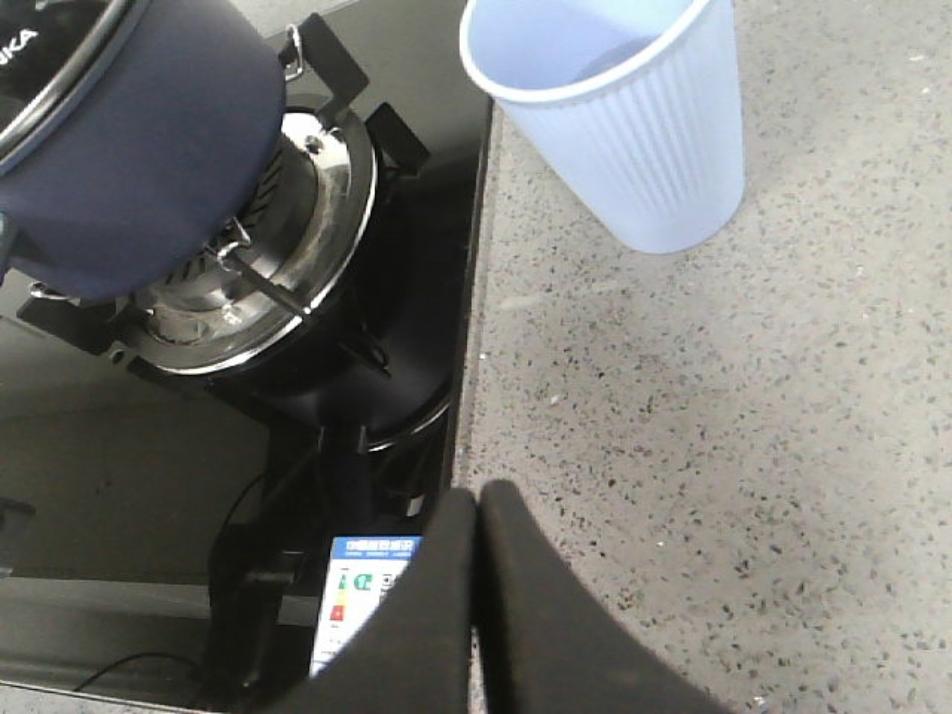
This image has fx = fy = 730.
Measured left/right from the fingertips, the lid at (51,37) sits 153 millimetres to the left.
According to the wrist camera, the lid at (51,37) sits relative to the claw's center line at 80 millimetres up.
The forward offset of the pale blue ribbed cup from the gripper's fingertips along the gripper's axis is 116 millimetres.
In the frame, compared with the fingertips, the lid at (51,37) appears higher.
